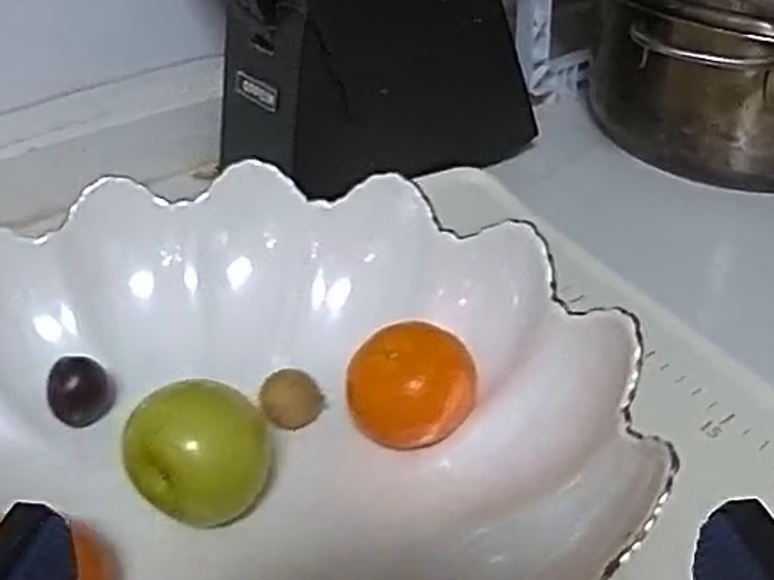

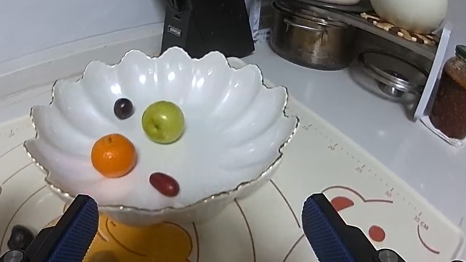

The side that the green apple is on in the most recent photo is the left.
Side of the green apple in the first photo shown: left.
